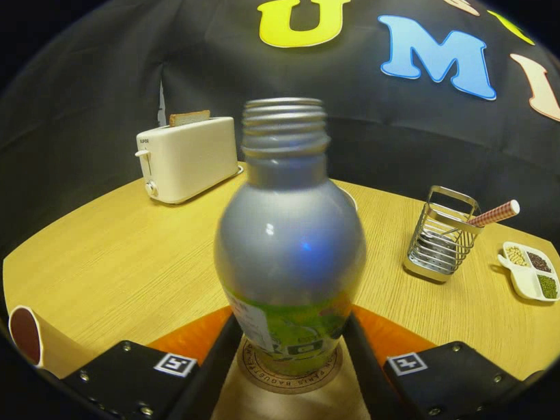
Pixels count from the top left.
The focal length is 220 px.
<question>Roughly how far is the white toaster at (187,158) from the bottle at (289,240) in the actual scene? [mm]</question>
<answer>Around 416mm</answer>
<question>Compare the depth of the white toaster at (187,158) and the bottle at (289,240); which is closer to the camera?</question>
<answer>The bottle</answer>
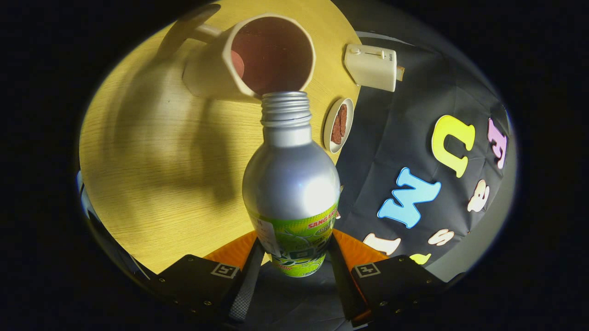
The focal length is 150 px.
<question>Roughly how far is the bottle at (291,184) from the spot at pixel (373,140) in the actual scene? [mm]</question>
<answer>Around 718mm</answer>
<question>Compare the depth of the spot at pixel (302,190) and the spot at pixel (210,166); which is closer to the camera?</question>
<answer>The spot at pixel (302,190)</answer>
